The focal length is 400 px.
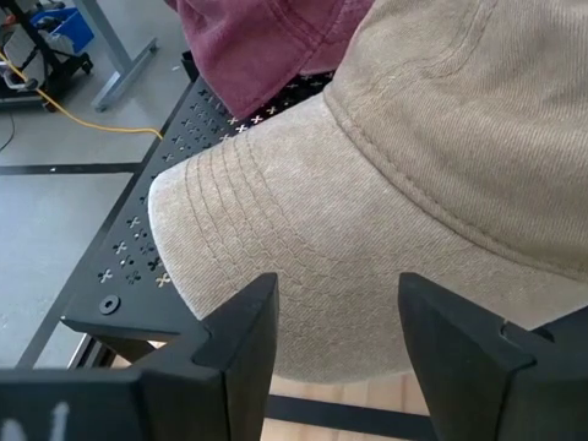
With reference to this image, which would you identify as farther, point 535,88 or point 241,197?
point 241,197

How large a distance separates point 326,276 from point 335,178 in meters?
0.033

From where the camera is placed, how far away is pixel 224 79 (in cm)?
23.3

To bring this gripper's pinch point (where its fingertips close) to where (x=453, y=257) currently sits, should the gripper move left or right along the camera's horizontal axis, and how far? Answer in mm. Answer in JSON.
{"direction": "right", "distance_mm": 36}

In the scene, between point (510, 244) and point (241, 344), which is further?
point (510, 244)

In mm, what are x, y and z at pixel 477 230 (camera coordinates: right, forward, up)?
(55, 117, -3)

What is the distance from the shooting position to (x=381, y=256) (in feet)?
0.405

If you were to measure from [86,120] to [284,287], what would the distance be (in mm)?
2574

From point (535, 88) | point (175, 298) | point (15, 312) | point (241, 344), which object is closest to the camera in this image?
point (241, 344)

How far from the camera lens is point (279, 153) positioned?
0.143m

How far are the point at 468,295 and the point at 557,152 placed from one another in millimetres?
48

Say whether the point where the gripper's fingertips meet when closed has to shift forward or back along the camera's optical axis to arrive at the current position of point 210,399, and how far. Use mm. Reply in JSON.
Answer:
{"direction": "back", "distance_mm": 56}

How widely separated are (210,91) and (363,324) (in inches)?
8.14

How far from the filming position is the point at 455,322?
7.4 cm

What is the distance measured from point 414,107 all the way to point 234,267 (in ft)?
0.254

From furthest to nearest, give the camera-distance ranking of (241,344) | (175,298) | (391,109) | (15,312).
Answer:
(15,312), (175,298), (391,109), (241,344)

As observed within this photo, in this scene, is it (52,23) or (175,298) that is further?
(52,23)

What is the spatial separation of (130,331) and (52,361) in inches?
57.96

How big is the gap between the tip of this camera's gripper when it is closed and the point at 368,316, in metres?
0.022

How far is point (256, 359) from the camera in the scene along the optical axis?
78 mm

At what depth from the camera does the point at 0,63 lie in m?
2.218

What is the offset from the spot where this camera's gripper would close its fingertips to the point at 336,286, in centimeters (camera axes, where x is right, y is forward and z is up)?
(0.0, 1.6, -0.1)

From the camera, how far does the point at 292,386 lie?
26.7cm

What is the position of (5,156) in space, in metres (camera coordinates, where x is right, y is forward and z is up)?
(-1.639, 2.283, 0.365)

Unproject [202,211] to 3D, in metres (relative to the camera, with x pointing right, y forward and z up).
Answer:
(-0.031, 0.138, 0.003)

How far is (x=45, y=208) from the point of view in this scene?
189.3 centimetres

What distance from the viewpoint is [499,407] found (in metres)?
0.060
